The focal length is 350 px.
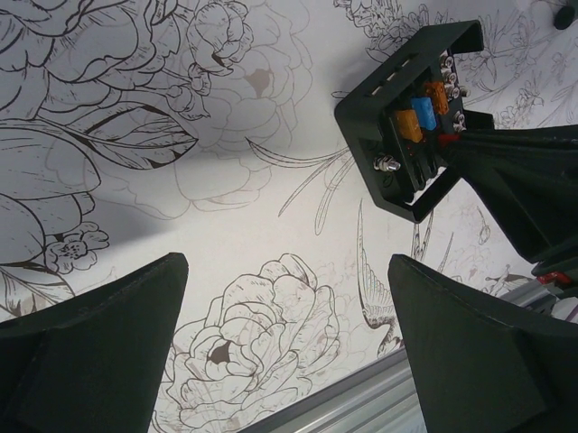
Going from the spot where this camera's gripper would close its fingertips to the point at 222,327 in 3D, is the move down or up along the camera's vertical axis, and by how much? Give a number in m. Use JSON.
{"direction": "down", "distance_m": 0.046}

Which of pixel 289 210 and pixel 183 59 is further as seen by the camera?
pixel 289 210

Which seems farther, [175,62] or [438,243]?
[438,243]

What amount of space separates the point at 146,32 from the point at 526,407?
161mm

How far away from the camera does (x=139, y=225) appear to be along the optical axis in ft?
0.516

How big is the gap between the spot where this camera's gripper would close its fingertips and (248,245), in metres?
0.048

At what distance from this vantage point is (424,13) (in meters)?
0.209

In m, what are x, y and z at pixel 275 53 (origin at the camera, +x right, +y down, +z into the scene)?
(-0.006, -0.077, 0.166)

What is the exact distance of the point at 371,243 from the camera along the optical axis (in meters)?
0.253

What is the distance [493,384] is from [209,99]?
0.144 m

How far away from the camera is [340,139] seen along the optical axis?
0.205 m

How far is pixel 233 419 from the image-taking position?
0.235 metres

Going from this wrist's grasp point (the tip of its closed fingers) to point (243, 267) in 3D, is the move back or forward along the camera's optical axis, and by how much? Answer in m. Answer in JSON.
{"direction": "forward", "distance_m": 0.048}

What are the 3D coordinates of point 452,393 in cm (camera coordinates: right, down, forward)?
(4.2, 4.6, 9.1)

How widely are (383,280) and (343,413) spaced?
13.3 centimetres

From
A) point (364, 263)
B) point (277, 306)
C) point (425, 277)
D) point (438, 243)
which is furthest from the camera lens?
point (438, 243)

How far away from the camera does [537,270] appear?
182mm

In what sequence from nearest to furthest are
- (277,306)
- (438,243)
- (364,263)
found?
(277,306), (364,263), (438,243)

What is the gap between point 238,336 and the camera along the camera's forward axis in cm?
21.3

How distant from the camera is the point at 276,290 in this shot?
0.217m

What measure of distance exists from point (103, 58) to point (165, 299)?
9.2 centimetres

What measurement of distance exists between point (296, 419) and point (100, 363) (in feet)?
0.767

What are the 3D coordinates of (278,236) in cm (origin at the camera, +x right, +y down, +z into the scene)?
(-0.6, 1.1, 20.4)

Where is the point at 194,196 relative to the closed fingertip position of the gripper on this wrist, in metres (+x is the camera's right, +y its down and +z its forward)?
(-0.039, -0.028, 0.018)

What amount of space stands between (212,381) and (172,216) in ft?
0.364

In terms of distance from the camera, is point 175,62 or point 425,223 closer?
point 175,62

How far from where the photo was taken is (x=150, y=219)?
15.9 cm
